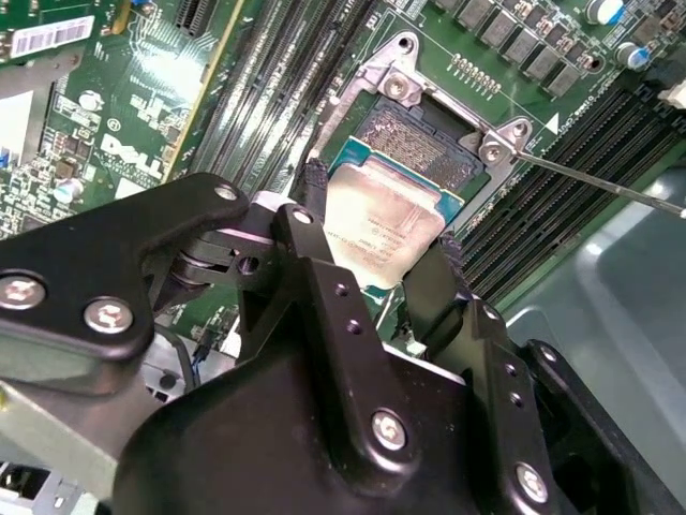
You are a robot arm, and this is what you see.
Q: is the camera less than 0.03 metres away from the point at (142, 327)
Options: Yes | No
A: No
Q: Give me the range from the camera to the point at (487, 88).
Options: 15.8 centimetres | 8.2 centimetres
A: 15.8 centimetres
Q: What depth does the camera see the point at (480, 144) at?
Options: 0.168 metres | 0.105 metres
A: 0.168 metres
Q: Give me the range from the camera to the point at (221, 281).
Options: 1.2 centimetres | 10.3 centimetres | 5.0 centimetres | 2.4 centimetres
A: 10.3 centimetres
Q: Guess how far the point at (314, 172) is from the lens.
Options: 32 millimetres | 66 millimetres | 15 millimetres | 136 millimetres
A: 136 millimetres
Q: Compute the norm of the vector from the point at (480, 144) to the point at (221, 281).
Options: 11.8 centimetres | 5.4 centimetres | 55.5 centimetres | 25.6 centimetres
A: 11.8 centimetres
